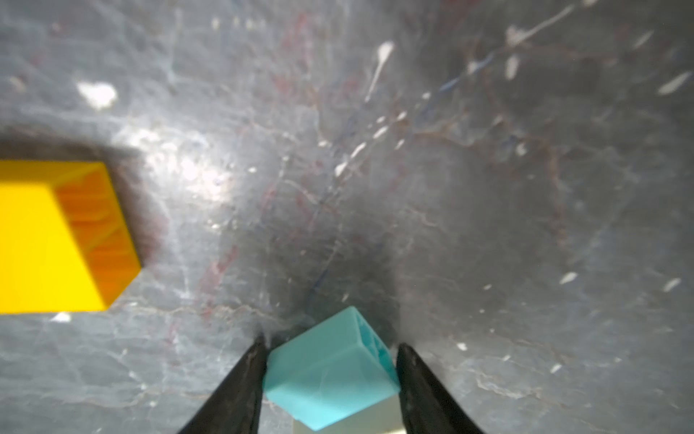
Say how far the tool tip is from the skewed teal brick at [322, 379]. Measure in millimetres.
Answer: 13 mm
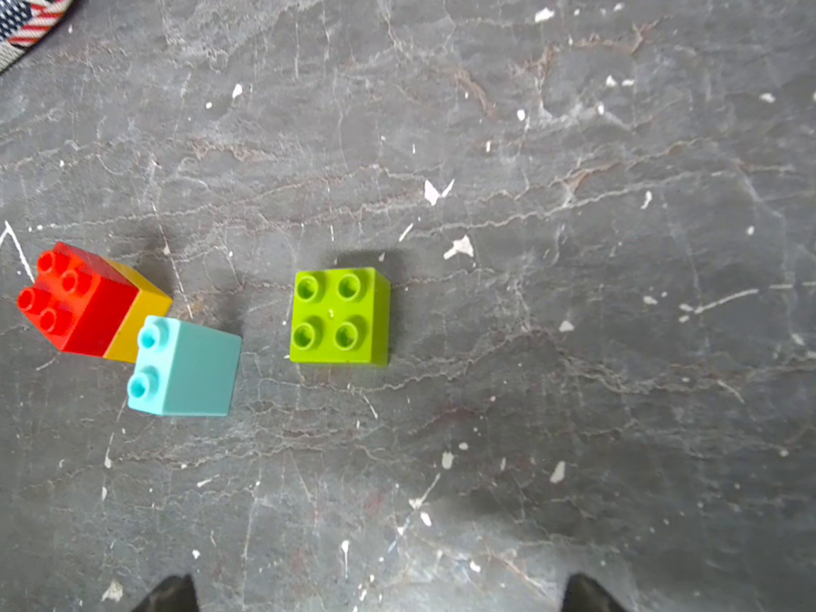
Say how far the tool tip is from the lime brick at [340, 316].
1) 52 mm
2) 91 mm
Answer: 2
